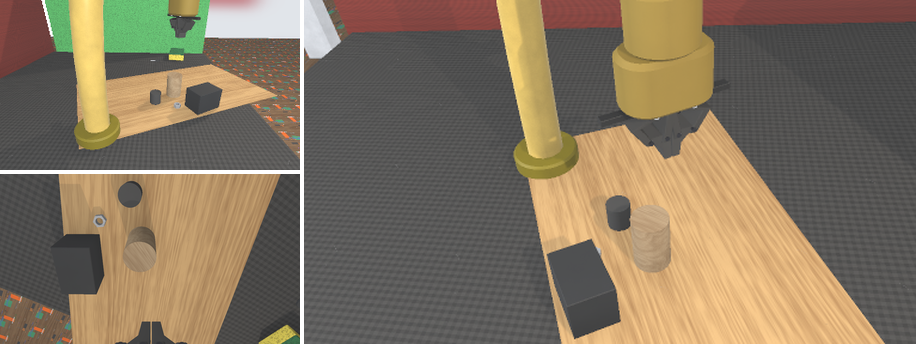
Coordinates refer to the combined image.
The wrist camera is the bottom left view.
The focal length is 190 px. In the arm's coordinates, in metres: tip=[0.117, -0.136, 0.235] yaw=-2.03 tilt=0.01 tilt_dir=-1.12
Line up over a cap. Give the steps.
Cap: pixel (130, 194)
Spot straight below the gripper: (150, 251)
Error right in the image ≈ -0.024 m
Error up in the image ≈ 0.090 m
Image right, in the arm's axes = (cos(yaw), sin(yaw)) = (cos(-2.03), sin(-2.03)) = (-0.443, -0.896)
Image up, in the arm's axes = (-sin(yaw), cos(yaw)) = (0.896, -0.443)
Move = error right × image right + error up × image up = -0.024 × (-0.443, -0.896) + 0.090 × (0.896, -0.443) = (0.091, -0.018) m
Target = tip + move = (0.117, -0.136) + (0.091, -0.018) = (0.208, -0.154) m
Length of the move = √(0.091² + (-0.018)²) = 0.093 m
Lined up to begin with (within 0.02 m)? 0.093 ≥ 0.02, so no
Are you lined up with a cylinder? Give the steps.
Cylinder: pixel (140, 250)
Spot straight below the gripper: (150, 251)
Error right in the image ≈ -0.012 m
Error up in the image ≈ 0.030 m
Image right, in the arm's axes = (cos(yaw), sin(yaw)) = (cos(-2.03), sin(-2.03)) = (-0.443, -0.896)
Image up, in the arm's axes = (-sin(yaw), cos(yaw)) = (0.896, -0.443)
Move = error right × image right + error up × image up = -0.012 × (-0.443, -0.896) + 0.030 × (0.896, -0.443) = (0.032, -0.003) m
Target = tip + move = (0.117, -0.136) + (0.032, -0.003) = (0.149, -0.139) m
Length of the move = √(0.032² + (-0.003)²) = 0.032 m
Lined up (within 0.02 m)? 0.032 ≥ 0.02, so no
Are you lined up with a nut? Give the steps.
Nut: pixel (97, 223)
Spot straight below the gripper: (150, 251)
Error right in the image ≈ -0.077 m
Error up in the image ≈ 0.047 m
Image right, in the arm's axes = (cos(yaw), sin(yaw)) = (cos(-2.03), sin(-2.03)) = (-0.443, -0.896)
Image up, in the arm's axes = (-sin(yaw), cos(yaw)) = (0.896, -0.443)
Move = error right × image right + error up × image up = -0.077 × (-0.443, -0.896) + 0.047 × (0.896, -0.443) = (0.076, 0.048) m
Target = tip + move = (0.117, -0.136) + (0.076, 0.048) = (0.193, -0.088) m
Length of the move = √(0.076² + 0.048²) = 0.090 m
Lined up (within 0.02 m)? 0.090 ≥ 0.02, so no
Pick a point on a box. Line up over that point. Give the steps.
Box: pixel (78, 263)
Spot straight below the gripper: (150, 251)
Error right in the image ≈ -0.094 m
Error up in the image ≈ 0.007 m (measured in the arm's xy plane; from this camera angle, the point appears below the landing spot)
Image right, in the arm's axes = (cos(yaw), sin(yaw)) = (cos(-2.03), sin(-2.03)) = (-0.443, -0.896)
Image up, in the arm's axes = (-sin(yaw), cos(yaw)) = (0.896, -0.443)
Move = error right × image right + error up × image up = -0.094 × (-0.443, -0.896) + 0.007 × (0.896, -0.443) = (0.048, 0.081) m
Target = tip + move = (0.117, -0.136) + (0.048, 0.081) = (0.165, -0.055) m
Length of the move = √(0.048² + 0.081²) = 0.094 m
Lined up to begin with (within 0.02 m)? 0.094 ≥ 0.02, so no
